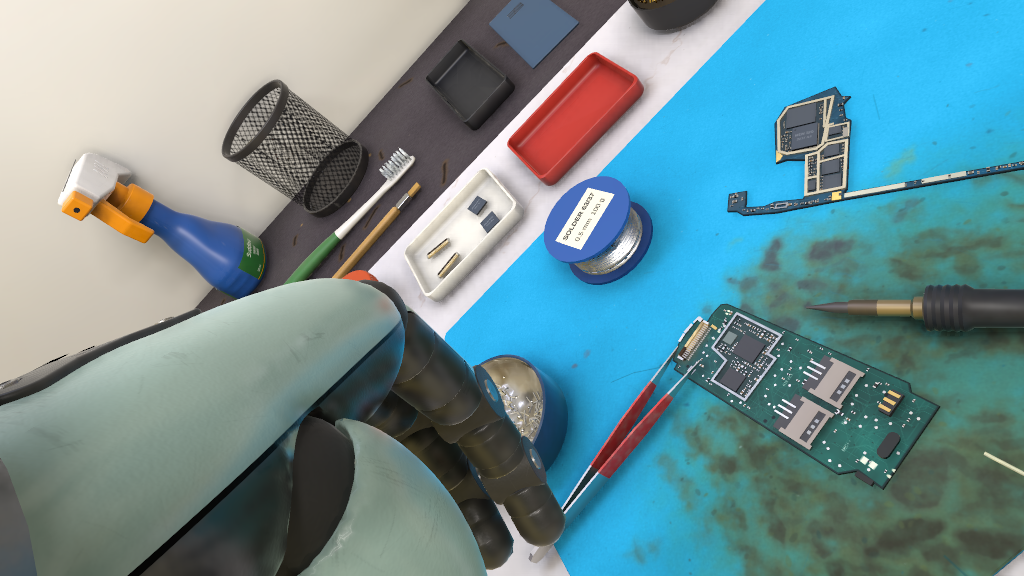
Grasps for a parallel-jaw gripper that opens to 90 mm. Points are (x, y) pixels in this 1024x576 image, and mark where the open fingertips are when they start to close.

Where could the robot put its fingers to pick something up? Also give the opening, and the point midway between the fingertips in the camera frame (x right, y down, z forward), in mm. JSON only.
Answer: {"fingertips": [[508, 129], [568, 116]], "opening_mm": 54, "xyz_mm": [18, -113, 457]}

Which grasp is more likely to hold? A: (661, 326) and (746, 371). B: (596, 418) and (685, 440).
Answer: B

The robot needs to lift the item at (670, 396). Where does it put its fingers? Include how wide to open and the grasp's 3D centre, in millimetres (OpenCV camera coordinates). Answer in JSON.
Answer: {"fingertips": [[617, 400], [666, 444]], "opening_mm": 34, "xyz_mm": [58, 60, 299]}

